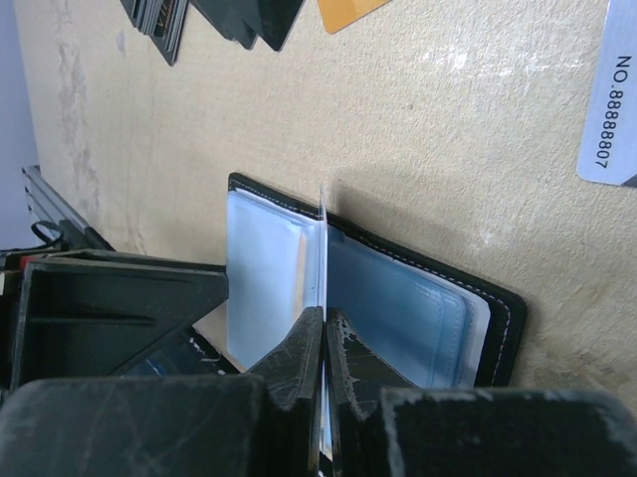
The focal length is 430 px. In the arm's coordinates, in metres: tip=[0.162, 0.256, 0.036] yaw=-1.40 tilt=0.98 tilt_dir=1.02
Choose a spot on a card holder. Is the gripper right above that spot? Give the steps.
Card holder: at (436, 318)
Where the gripper would land: (371, 304)
Gap right in the image ≈ 0.029 m
Gap up in the image ≈ 0.003 m
Image right, in the arm's axes = (cos(yaw), sin(yaw)) = (cos(-1.40), sin(-1.40)) = (0.170, -0.985)
Image up, in the arm's axes = (-sin(yaw), cos(yaw)) = (0.985, 0.170)
Move = gap right × image right + gap up × image up = 0.029 × (0.170, -0.985) + 0.003 × (0.985, 0.170) = (0.008, -0.028) m
New position = tip + move = (0.162, 0.256) + (0.008, -0.028) = (0.170, 0.228) m
Length of the move = √(0.008² + (-0.028)²) = 0.029 m
Lined up (within 0.02 m)? 0.029 ≥ 0.02, so no
